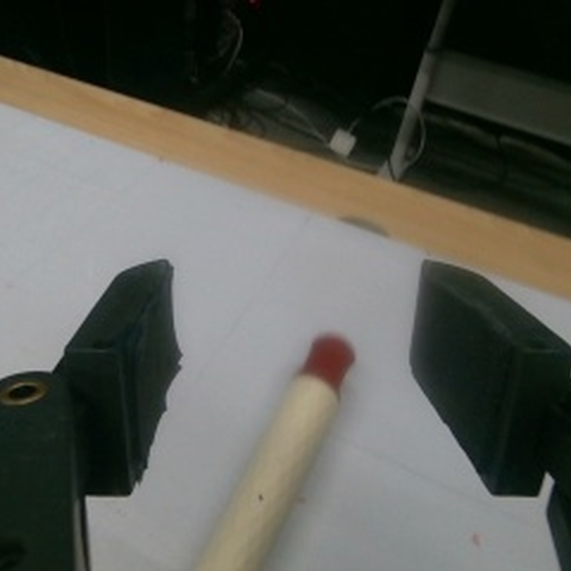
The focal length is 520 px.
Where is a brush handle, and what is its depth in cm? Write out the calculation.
Location: (281, 457)
Edge pixels: (258, 448), (307, 474)
Span in the image = √((307 − 258)² + (474 − 448)²) = 55 px
Actual span ≈ 2.2 cm
Depth = focal length × actual span / span in the image = 520 × 2.2 / 55 = 20.8 cm
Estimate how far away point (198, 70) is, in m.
1.73
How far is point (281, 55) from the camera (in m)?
1.88
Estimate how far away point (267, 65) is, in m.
1.93
